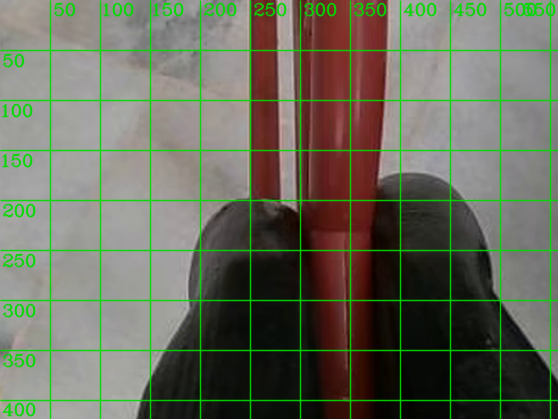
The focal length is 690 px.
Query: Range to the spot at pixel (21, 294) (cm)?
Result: 66.4 cm.
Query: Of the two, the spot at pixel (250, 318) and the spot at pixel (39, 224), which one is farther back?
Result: The spot at pixel (39, 224).
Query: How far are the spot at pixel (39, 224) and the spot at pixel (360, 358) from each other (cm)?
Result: 63.7 cm.
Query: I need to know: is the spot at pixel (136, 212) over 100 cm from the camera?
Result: No.
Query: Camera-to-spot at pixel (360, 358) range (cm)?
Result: 7.3 cm.
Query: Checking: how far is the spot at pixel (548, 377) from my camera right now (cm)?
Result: 6.3 cm.
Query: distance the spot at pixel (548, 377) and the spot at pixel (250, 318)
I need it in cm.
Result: 2.8 cm.
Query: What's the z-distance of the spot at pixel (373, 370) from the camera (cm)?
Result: 7.3 cm.
